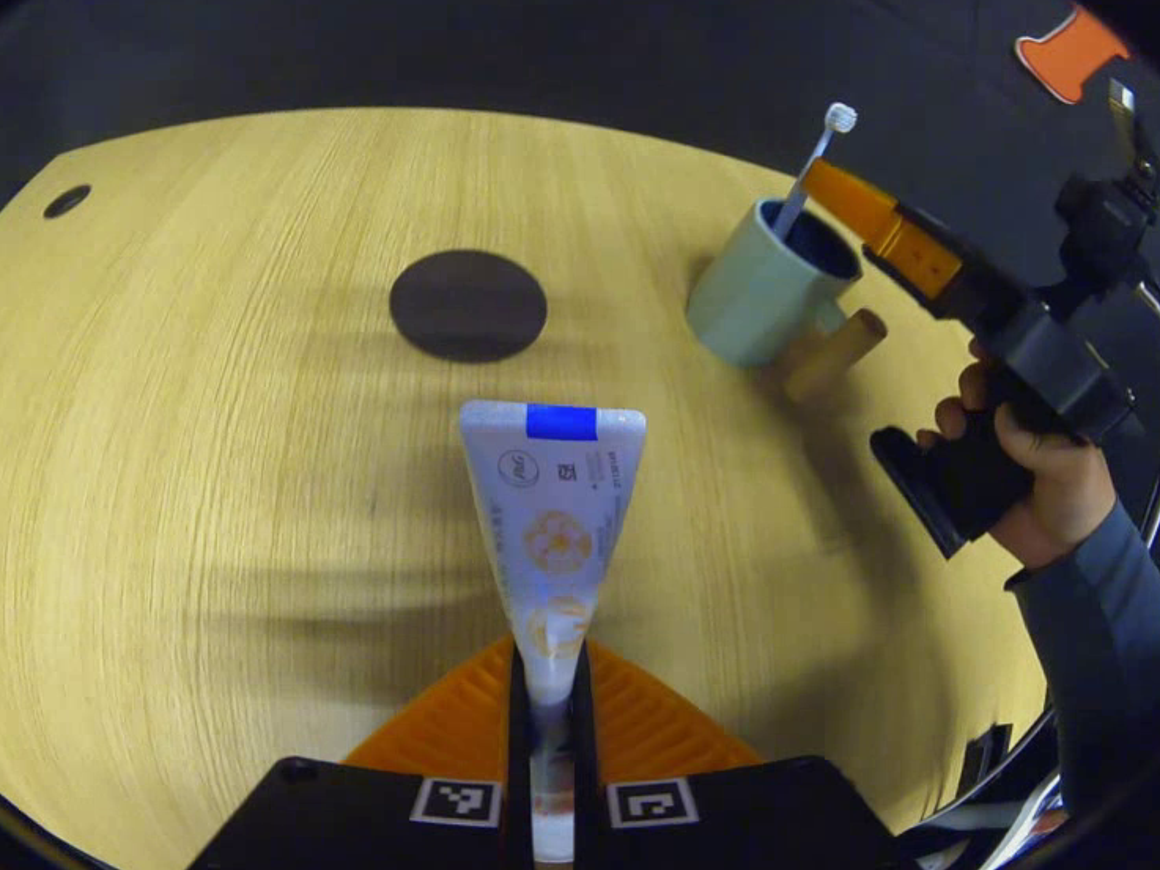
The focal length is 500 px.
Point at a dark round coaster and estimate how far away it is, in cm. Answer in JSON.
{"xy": [466, 304], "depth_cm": 27.1}
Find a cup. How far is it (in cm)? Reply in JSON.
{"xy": [781, 304], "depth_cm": 24.9}
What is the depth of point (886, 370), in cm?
34.3
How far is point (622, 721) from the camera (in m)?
0.085
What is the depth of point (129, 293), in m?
0.224
